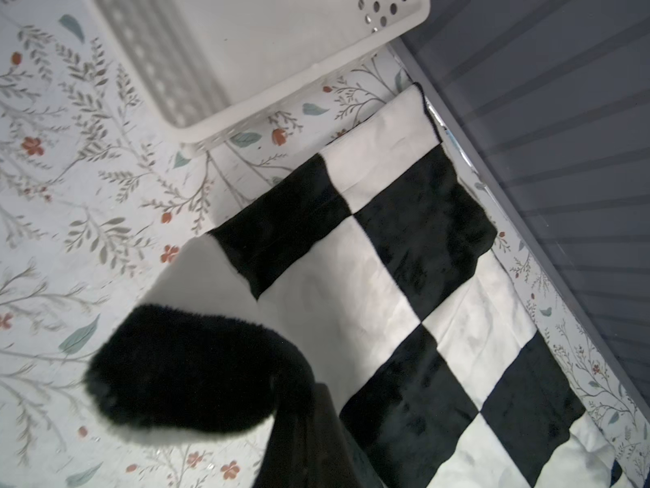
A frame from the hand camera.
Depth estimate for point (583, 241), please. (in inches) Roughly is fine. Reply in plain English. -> Point (583, 241) sits 16 in from the camera.
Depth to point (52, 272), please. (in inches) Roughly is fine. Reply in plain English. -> The estimated depth of point (52, 272) from the camera is 8 in.
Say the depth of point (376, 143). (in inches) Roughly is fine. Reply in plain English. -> Point (376, 143) is at a depth of 13 in.
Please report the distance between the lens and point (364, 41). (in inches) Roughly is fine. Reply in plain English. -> From the viewpoint of this photo, point (364, 41) is 9 in away.
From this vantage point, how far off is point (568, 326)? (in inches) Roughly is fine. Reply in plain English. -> Measured from the camera, point (568, 326) is 18 in away.
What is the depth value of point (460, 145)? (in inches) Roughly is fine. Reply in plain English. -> Relative to the camera, point (460, 145) sits at a depth of 15 in.
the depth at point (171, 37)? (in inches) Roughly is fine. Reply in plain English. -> From the viewpoint of this photo, point (171, 37) is 9 in away.
